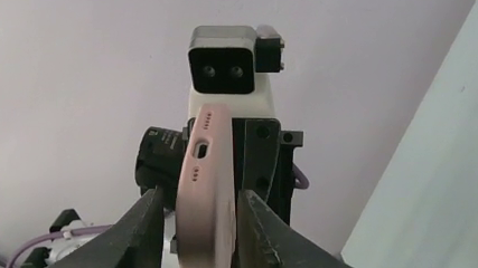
- How far should you strafe to line up with the case seen at (211, 257)?
- Right 0.003 m
